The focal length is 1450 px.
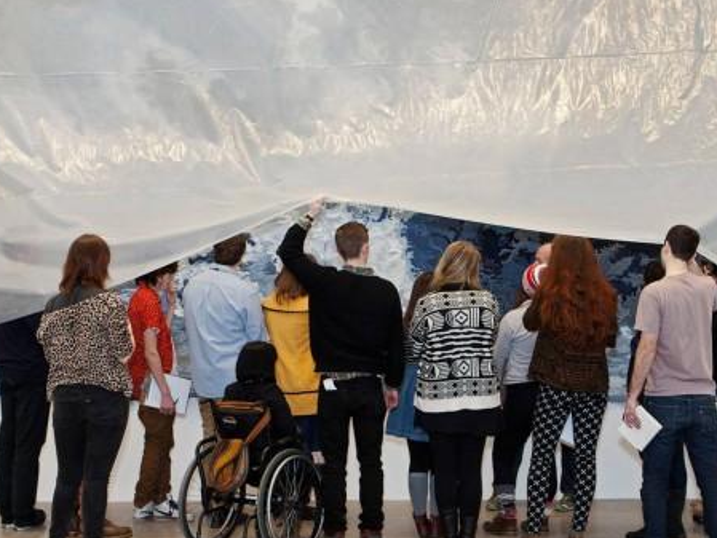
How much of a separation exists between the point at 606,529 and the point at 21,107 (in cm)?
324

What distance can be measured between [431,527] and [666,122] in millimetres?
2086

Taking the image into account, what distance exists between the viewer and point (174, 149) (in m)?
6.45

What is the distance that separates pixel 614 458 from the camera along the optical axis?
7.34 metres

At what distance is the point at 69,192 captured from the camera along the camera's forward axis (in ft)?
21.1

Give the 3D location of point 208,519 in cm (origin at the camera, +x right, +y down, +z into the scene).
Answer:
(-66, 110, 635)

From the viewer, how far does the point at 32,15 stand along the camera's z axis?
6.52 m

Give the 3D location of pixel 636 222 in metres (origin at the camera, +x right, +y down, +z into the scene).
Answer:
(1.23, -0.20, 6.42)

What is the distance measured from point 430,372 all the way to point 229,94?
164cm

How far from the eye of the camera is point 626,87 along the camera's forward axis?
6.50 m

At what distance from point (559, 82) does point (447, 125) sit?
55cm

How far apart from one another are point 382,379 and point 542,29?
1.83 m

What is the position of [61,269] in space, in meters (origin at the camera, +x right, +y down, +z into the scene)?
(-1.32, 0.00, 6.43)

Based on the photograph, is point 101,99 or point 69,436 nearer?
point 69,436

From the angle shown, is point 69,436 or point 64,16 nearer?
point 69,436

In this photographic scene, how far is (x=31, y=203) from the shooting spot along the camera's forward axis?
6.44m

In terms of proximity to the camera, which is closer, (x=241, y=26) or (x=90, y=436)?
(x=90, y=436)

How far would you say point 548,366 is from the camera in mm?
5995

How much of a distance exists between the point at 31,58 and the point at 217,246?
1.22 metres

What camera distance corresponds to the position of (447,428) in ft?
18.9

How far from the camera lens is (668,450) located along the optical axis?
5.73 m
